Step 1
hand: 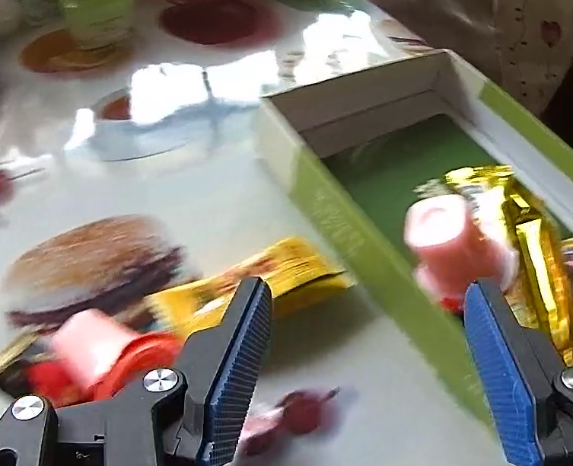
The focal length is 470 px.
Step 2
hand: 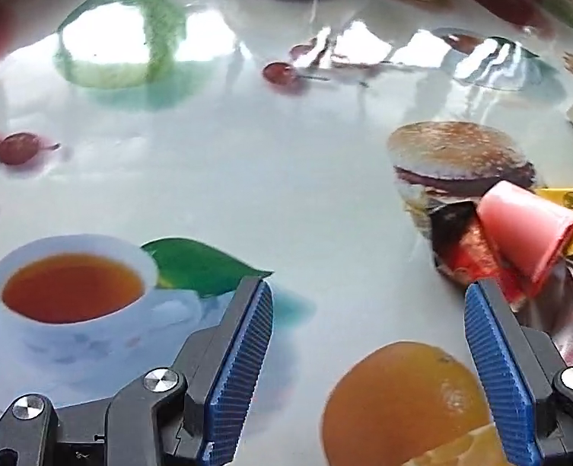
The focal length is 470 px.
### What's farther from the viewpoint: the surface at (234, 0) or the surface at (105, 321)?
the surface at (234, 0)

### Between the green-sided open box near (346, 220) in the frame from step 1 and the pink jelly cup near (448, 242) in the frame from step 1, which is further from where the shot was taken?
the green-sided open box

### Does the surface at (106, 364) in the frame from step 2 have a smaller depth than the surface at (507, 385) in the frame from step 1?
nope

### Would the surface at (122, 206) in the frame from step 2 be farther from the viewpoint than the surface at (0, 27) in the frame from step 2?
nope

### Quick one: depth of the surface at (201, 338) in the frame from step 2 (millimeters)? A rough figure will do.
99 mm

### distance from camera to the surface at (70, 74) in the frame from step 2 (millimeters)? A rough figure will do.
197 mm

